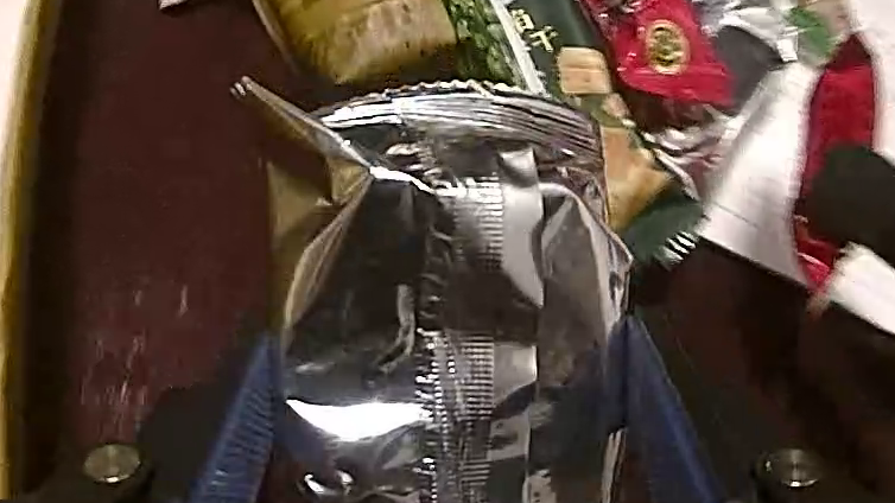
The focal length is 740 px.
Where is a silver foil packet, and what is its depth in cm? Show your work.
Location: (445, 252)
Edges: (279, 337), (611, 332)
Apparent span = √((611 − 279)² + (337 − 332)²) = 332 px
Physical span ≈ 5.4 cm
Depth = focal length × physical span ÷ apparent span = 740 × 5.4 ÷ 332 = 12.0 cm
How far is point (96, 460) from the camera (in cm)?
7.4
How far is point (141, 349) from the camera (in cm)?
13.9
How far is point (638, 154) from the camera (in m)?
0.164
